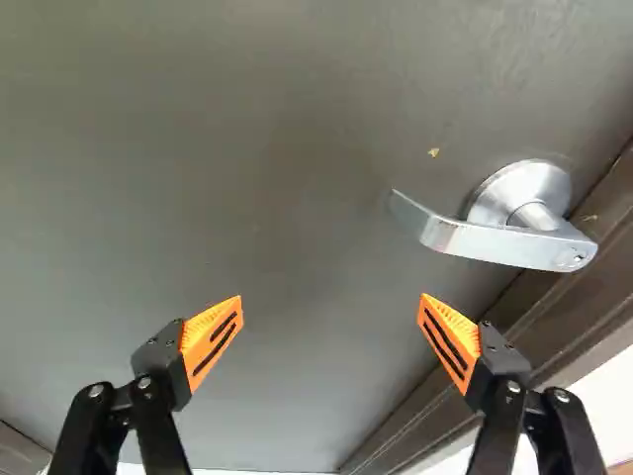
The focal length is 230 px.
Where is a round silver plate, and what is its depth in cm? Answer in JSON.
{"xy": [532, 180], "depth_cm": 18.7}
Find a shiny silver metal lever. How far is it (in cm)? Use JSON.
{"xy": [501, 233], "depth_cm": 14.4}
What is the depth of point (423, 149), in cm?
18.3
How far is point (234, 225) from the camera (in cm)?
21.6
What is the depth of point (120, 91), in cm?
15.7
